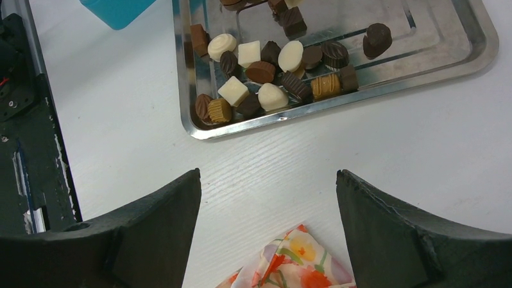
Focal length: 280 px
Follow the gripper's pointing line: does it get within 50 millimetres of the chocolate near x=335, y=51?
no
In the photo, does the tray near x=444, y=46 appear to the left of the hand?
no
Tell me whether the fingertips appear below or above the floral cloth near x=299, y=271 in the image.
above
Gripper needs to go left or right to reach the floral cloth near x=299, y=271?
right
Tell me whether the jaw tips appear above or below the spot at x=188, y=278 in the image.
above
